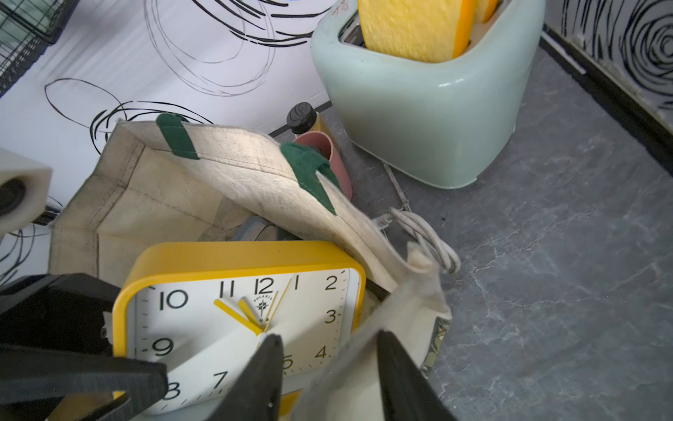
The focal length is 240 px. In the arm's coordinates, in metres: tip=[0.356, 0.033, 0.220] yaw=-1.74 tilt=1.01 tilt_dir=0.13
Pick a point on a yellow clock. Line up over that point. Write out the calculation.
Yellow clock: pixel (240, 317)
Where the gripper would land: (410, 344)
Error right in the picture ≈ -0.064 m
Error up in the picture ≈ 0.011 m
Picture right, in the arm's axes = (cos(yaw), sin(yaw)) = (cos(-1.74), sin(-1.74)) = (-0.168, -0.986)
Picture up, in the arm's axes = (-sin(yaw), cos(yaw)) = (0.986, -0.168)
Move = error right × picture right + error up × picture up = -0.064 × (-0.168, -0.986) + 0.011 × (0.986, -0.168) = (0.022, 0.061) m
Goal = tip + move = (0.356, 0.033) + (0.022, 0.061) = (0.378, 0.094) m
Distance to move = √(0.022² + 0.061²) = 0.065 m
Already lined up (within 0.02 m)? 0.065 ≥ 0.02, so no
